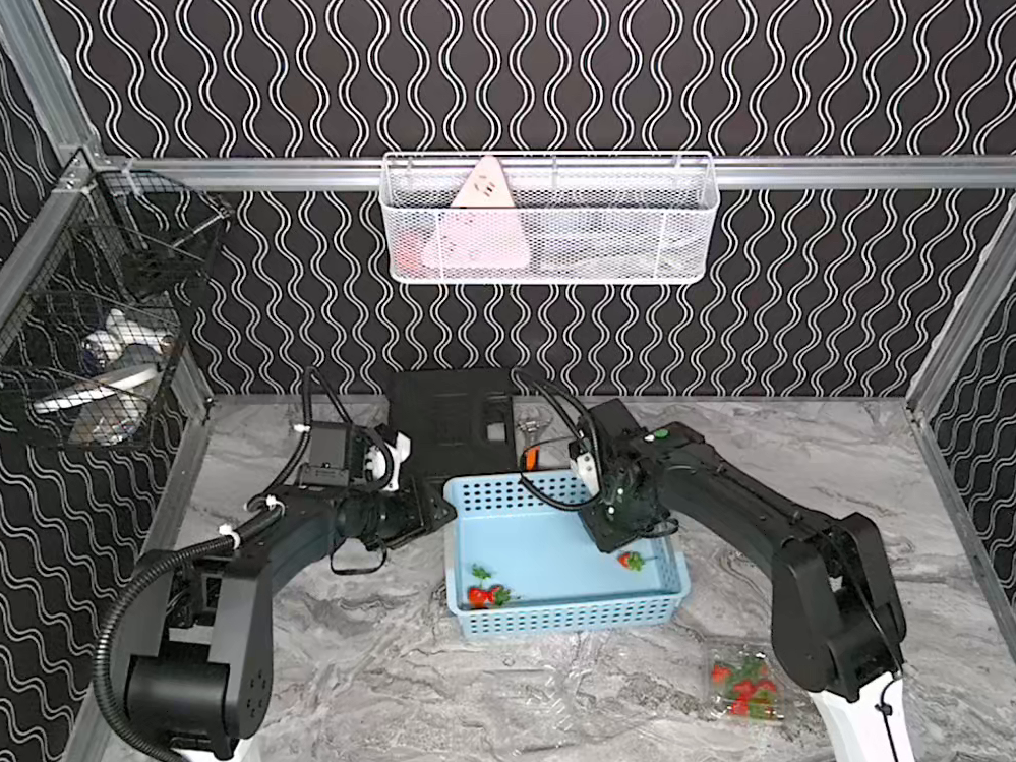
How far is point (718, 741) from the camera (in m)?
0.89
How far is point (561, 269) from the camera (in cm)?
92.2
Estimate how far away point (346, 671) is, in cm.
93.8
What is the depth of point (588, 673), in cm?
93.8
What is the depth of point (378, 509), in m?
0.85
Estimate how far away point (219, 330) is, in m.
1.16
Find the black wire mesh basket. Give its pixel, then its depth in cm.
(85, 351), 85.1 cm
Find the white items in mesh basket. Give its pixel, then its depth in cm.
(119, 362), 86.6 cm
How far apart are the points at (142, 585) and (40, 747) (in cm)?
54.8
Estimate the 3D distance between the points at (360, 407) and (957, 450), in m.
0.95
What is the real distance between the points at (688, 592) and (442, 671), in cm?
31.5
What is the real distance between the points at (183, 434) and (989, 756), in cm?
122.2
